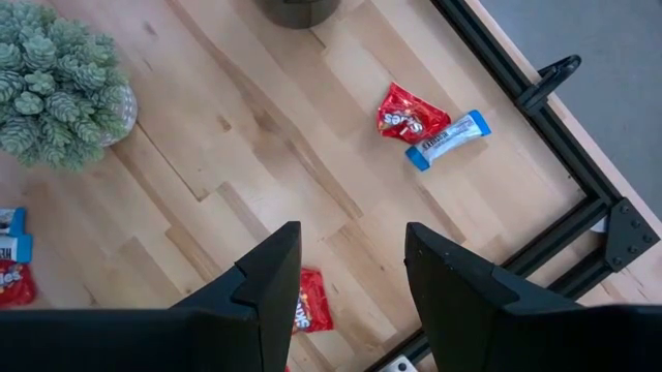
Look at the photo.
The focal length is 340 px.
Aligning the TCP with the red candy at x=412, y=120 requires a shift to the right.
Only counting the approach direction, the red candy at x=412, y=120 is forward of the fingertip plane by 11.1in.
